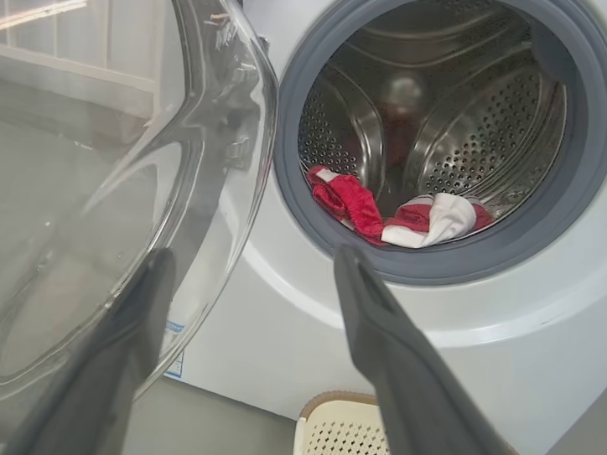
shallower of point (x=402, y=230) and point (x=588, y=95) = point (x=588, y=95)
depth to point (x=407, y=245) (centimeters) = 52.9
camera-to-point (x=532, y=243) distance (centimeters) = 48.4
